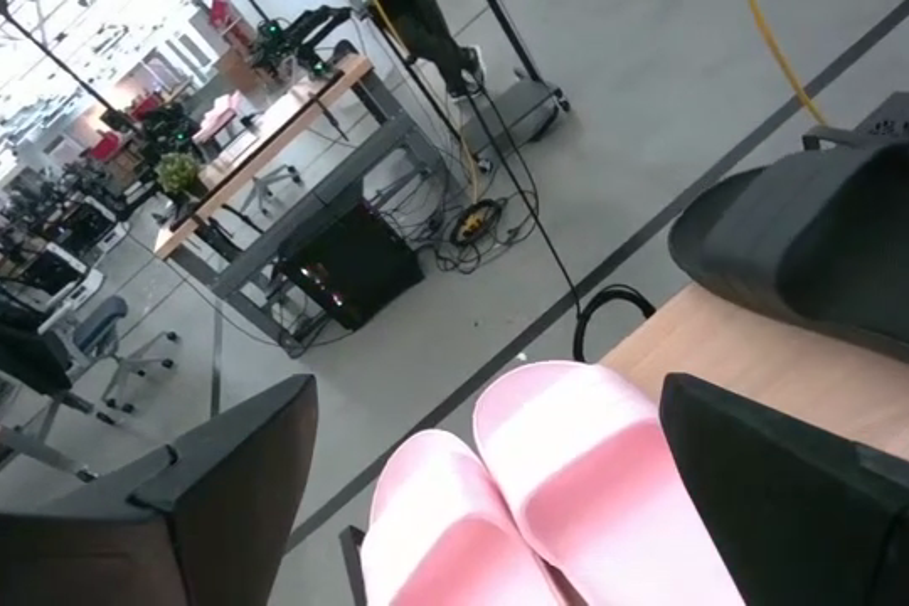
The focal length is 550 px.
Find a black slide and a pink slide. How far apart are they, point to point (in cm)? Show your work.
Black slide: pixel (829, 238), depth ~ 28.4 cm
Pink slide: pixel (569, 438), depth ~ 27.3 cm
Difference across the image ~ 17.3 cm
Depth difference = 28.4 - 27.3 = 1.1 cm
Total distance = sqrt(difference across the image**2 + depth difference**2) = sqrt(17.3**2 + 1.1**2) = 17.3 cm
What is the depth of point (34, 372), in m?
3.174
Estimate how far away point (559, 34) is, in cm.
341.2
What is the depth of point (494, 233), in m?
2.431
